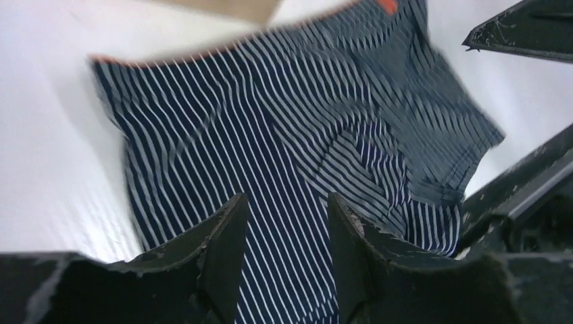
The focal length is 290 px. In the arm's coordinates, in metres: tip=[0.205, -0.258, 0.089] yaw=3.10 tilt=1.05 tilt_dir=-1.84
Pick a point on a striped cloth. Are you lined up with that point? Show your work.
Striped cloth: at (313, 111)
Spot straight below the gripper: (248, 199)
Error right in the picture: about 0.055 m
Error up in the picture: about 0.075 m
Picture right, in the arm's axes = (cos(yaw), sin(yaw)) = (cos(3.10), sin(3.10)) = (-0.999, 0.042)
Picture up, in the arm's axes = (-sin(yaw), cos(yaw)) = (-0.042, -0.999)
Move = error right * picture right + error up * picture up = 0.055 * (-0.999, 0.042) + 0.075 * (-0.042, -0.999) = (-0.058, -0.073) m
New position = tip + move = (0.205, -0.258) + (-0.058, -0.073) = (0.147, -0.331) m
Distance to move = sqrt((-0.058)^2 + (-0.073)^2) = 0.093 m
Lined up (within 0.02 m)? 0.093 >= 0.02, so no
